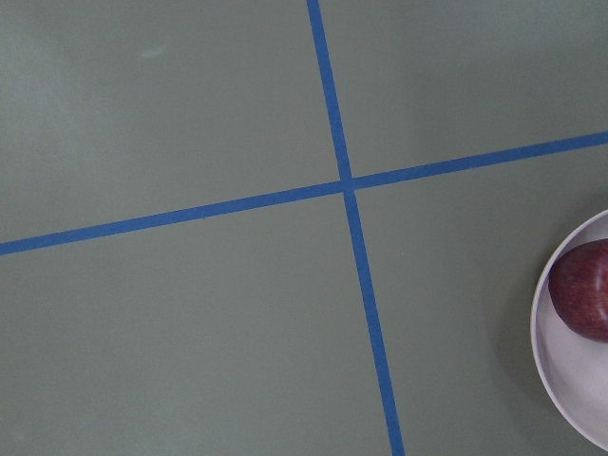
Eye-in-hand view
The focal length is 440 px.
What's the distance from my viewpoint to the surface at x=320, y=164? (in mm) 368mm
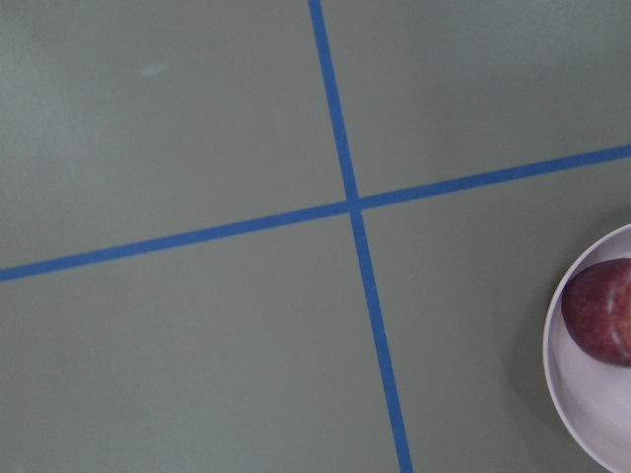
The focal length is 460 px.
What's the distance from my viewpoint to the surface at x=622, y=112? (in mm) 373mm
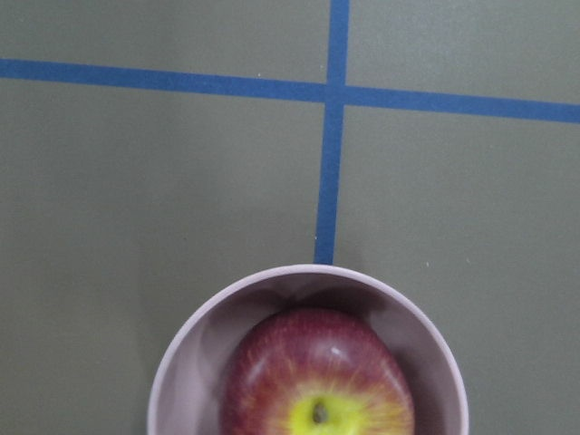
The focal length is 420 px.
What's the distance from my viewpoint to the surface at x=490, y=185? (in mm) 222mm
